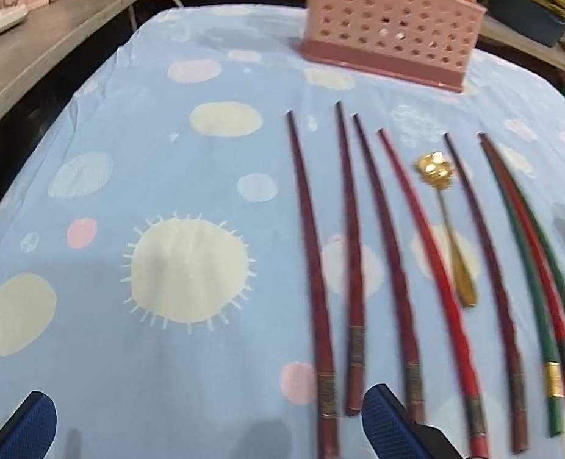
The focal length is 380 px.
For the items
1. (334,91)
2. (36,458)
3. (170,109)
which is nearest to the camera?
(36,458)

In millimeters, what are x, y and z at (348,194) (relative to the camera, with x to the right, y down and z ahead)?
(40, -22, 225)

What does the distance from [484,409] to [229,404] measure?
12.2 centimetres

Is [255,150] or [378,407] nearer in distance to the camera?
[378,407]

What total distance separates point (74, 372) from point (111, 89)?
256mm

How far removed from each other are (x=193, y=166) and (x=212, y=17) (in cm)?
33.5

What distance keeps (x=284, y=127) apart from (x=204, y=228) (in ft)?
0.36

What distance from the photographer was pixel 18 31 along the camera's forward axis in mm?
363

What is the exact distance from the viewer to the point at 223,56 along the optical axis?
0.35m

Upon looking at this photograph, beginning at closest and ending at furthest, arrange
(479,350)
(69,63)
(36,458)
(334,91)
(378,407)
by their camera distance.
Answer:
1. (36,458)
2. (378,407)
3. (479,350)
4. (334,91)
5. (69,63)

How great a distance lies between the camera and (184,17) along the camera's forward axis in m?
0.44

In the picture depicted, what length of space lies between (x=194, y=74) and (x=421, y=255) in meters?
0.24

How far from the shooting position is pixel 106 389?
0.13 m

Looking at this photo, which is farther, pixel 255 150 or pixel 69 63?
pixel 69 63

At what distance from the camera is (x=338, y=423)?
0.453ft

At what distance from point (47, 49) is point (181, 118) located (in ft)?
0.57

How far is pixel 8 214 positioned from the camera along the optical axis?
19.3 cm

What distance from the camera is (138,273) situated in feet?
0.57

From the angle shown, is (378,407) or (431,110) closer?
(378,407)

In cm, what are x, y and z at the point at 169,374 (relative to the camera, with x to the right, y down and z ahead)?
(-4.6, 6.0, 14.3)

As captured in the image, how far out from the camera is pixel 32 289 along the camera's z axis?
0.16 metres

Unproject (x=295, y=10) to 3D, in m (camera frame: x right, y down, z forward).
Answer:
(0.035, -0.331, 0.500)

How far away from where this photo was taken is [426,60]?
349 millimetres
